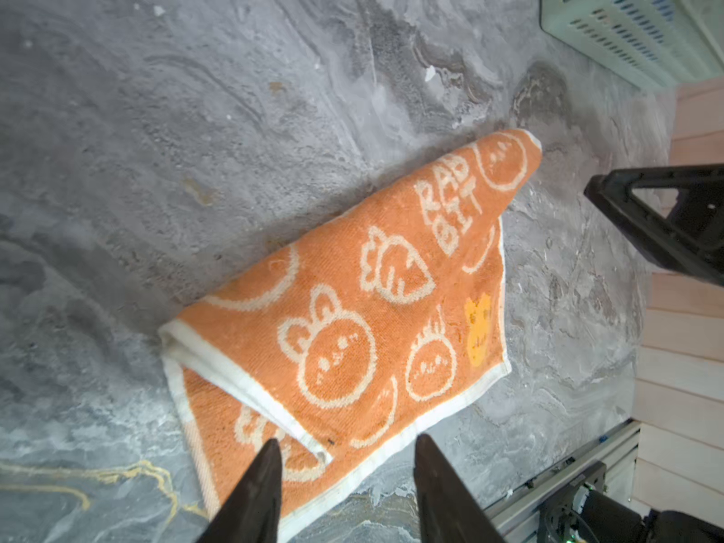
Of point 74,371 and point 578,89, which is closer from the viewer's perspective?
point 74,371

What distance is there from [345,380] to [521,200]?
0.233m

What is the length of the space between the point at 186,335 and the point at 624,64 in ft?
1.659

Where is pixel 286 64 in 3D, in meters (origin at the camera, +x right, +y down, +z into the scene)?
(-0.038, -0.097, 0.153)

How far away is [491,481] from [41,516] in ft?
1.101

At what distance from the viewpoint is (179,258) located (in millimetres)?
131

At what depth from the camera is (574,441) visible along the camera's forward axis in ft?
1.400

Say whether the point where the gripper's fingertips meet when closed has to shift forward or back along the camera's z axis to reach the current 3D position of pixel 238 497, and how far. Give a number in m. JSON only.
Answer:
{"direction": "back", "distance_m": 0.025}

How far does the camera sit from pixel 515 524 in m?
0.344

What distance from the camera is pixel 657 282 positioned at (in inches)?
24.58

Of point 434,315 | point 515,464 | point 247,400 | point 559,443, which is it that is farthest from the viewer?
point 559,443

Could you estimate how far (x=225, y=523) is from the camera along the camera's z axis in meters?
0.061

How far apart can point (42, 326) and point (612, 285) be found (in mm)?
604

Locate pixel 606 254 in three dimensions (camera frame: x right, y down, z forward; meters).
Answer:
(0.334, -0.021, 0.435)

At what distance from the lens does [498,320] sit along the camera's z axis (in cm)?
27.3

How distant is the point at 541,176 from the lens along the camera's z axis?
0.312 m

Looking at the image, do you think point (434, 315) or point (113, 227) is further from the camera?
point (434, 315)

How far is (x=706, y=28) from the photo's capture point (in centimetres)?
29.6

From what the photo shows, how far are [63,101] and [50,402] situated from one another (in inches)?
4.08

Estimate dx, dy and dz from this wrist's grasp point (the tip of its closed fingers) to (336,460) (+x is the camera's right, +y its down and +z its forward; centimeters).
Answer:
(-1.0, 5.1, 8.4)

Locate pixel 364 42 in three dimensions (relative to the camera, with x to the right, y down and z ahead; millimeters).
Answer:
(0, -123, 179)

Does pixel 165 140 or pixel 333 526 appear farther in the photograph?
pixel 333 526

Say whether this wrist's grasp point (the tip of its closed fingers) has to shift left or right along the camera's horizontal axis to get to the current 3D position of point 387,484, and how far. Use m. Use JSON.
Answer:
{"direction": "right", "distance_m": 0.023}

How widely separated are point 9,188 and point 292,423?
0.141 m

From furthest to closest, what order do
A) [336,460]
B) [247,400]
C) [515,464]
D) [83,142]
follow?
[515,464]
[336,460]
[247,400]
[83,142]

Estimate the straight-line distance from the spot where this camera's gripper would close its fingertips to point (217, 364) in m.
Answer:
0.063

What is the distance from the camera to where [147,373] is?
0.416 feet
